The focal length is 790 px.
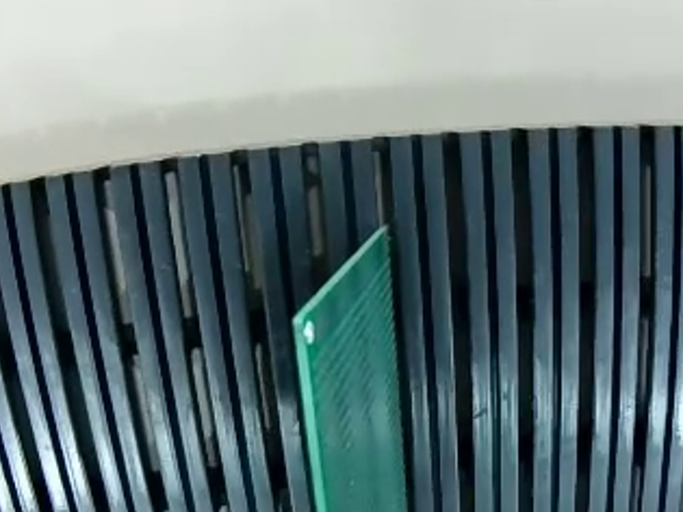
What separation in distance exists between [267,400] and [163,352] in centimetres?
2.8

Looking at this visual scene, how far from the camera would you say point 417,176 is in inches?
7.00

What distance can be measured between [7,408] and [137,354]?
0.038m

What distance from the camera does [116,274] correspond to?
18.1cm

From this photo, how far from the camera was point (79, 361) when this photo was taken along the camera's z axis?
0.181 metres

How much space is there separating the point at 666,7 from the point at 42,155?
0.168 m

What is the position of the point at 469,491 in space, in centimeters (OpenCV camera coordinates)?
(3.3, 6.1, 19.3)

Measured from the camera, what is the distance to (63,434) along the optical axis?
184mm

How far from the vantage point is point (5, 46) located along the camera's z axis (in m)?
0.186

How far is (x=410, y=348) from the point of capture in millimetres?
183

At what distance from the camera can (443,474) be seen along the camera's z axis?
189 millimetres

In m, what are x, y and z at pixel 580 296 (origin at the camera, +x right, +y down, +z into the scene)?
(0.058, 0.009, 0.181)

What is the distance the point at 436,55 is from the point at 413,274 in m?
0.057

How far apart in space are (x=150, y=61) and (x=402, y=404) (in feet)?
0.350

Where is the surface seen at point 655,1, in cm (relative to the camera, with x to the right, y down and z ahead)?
(8.2, -7.0, 18.9)

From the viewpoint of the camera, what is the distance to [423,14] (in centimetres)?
18.9

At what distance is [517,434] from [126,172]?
0.375 ft

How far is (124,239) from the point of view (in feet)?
0.576
